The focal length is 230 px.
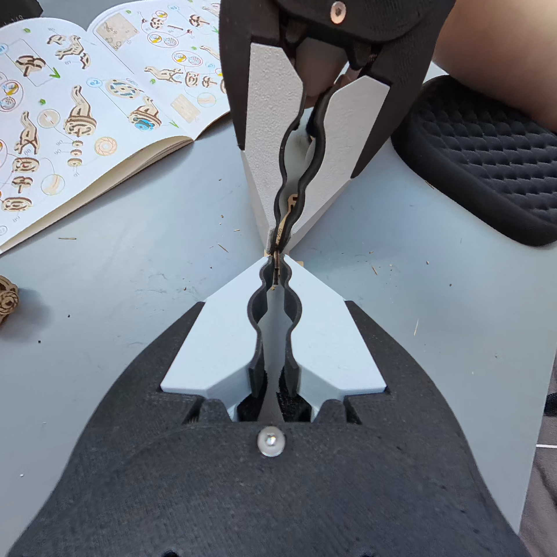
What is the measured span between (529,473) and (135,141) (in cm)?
35.0

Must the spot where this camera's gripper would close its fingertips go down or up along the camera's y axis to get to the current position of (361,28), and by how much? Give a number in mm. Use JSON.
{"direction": "up", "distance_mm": 85}

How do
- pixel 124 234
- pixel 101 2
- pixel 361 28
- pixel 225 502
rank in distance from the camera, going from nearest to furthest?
pixel 225 502, pixel 361 28, pixel 124 234, pixel 101 2

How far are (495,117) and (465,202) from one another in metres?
0.096

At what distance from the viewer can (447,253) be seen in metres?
0.196

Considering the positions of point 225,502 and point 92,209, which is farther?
point 92,209

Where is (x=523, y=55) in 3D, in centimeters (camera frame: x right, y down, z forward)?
(20.1, -18.3, 19.2)

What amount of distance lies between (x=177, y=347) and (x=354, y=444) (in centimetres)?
5.7

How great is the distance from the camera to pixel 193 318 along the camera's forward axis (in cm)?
8.8

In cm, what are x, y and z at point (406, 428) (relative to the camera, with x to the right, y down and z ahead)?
(3.1, 3.6, 5.6)

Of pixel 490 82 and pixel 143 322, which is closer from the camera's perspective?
pixel 143 322

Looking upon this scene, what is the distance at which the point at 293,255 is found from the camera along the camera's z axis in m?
0.175

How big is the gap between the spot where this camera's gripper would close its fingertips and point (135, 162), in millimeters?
124

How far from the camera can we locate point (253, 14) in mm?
93

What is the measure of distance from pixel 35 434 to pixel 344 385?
0.549 ft

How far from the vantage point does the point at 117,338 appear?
0.142 m

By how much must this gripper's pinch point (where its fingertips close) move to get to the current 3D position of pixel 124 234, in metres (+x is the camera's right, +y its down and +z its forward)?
(-0.105, -0.016, 0.008)

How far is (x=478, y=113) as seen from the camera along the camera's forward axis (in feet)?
0.723

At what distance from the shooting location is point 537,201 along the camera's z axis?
199mm

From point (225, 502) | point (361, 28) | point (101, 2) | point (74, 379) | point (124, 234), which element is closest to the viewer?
point (225, 502)

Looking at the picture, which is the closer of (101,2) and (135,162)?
(135,162)

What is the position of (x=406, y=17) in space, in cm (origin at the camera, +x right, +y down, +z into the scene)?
(5.0, -10.2, 9.1)

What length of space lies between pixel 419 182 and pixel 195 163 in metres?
0.196

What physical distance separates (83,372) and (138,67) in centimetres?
23.8

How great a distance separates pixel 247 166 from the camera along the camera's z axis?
124 millimetres

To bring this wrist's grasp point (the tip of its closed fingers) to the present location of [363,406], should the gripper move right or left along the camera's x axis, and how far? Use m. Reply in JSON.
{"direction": "right", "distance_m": 0.022}

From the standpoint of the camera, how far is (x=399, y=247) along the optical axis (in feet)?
0.624
